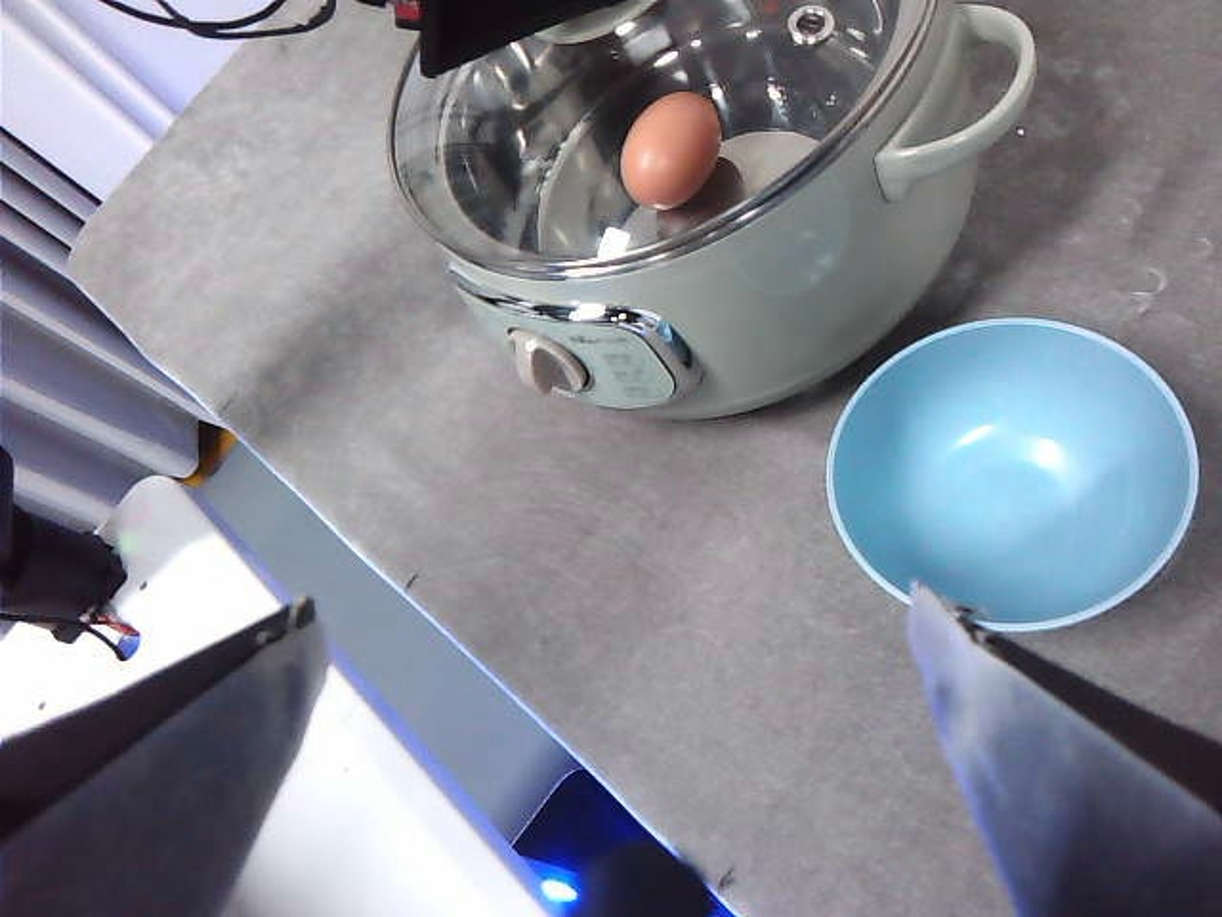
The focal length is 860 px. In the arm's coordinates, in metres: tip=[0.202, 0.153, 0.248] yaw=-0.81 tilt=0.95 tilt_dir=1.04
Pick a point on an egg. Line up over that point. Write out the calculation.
Egg: pixel (671, 149)
Spot straight below the gripper: (842, 825)
Offset right in the picture ≈ -0.032 m
Offset up in the picture ≈ 0.275 m
Picture right, in the arm's axes = (cos(yaw), sin(yaw)) = (cos(-0.81), sin(-0.81)) = (0.689, -0.724)
Picture up, in the arm's axes = (-sin(yaw), cos(yaw)) = (0.724, 0.689)
Move = offset right × picture right + offset up × picture up = -0.032 × (0.689, -0.724) + 0.275 × (0.724, 0.689) = (0.177, 0.213) m
New position = tip + move = (0.202, 0.153) + (0.177, 0.213) = (0.379, 0.366) m
Distance to move = √(0.177² + 0.213²) = 0.277 m
Lined up before moving (within 0.02 m)? 0.277 ≥ 0.02, so no
